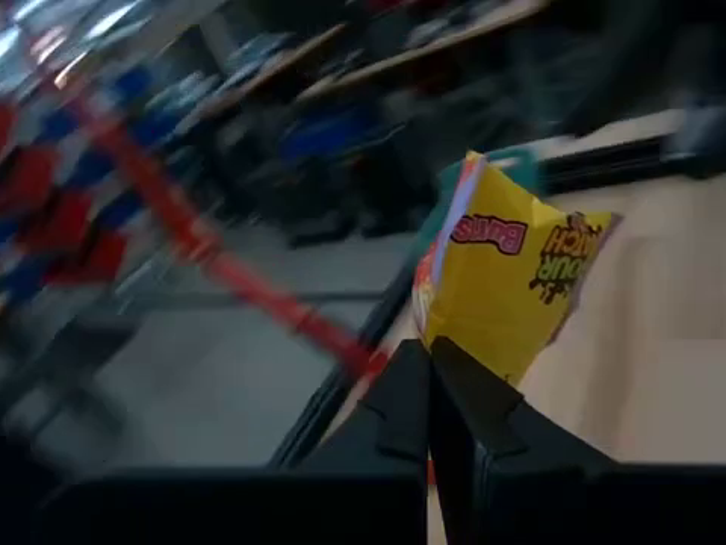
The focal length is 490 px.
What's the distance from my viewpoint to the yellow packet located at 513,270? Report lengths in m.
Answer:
about 0.1 meters
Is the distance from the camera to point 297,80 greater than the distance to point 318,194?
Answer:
yes
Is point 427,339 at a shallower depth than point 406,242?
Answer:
yes
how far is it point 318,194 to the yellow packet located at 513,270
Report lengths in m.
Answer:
about 2.9 meters
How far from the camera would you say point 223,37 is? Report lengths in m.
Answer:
about 3.8 meters
